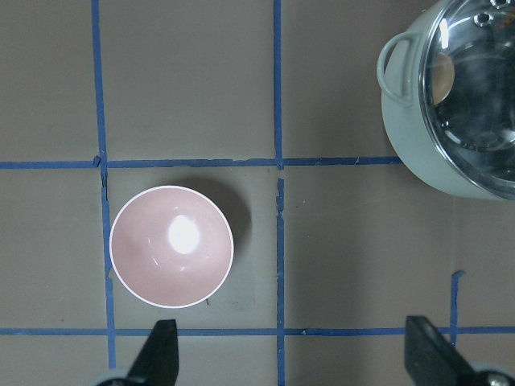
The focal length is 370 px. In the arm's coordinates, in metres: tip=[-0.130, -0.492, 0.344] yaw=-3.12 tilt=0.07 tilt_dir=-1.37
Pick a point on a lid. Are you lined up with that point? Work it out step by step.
Lid: at (467, 88)
Spot straight below the gripper: (274, 226)
Gap right in the picture ≈ 0.232 m
Gap up in the picture ≈ 0.168 m
Picture right, in the arm's axes = (cos(yaw), sin(yaw)) = (cos(-3.12), sin(-3.12)) = (-1.000, -0.022)
Picture up, in the arm's axes = (-sin(yaw), cos(yaw)) = (0.022, -1.000)
Move = gap right × picture right + gap up × picture up = 0.232 × (-1.000, -0.022) + 0.168 × (0.022, -1.000) = (-0.228, -0.173) m
Target = tip + move = (-0.130, -0.492) + (-0.228, -0.173) = (-0.358, -0.665) m
Distance to move = √((-0.228)² + (-0.173)²) = 0.286 m
Lined up (within 0.02 m)? 0.286 ≥ 0.02, so no
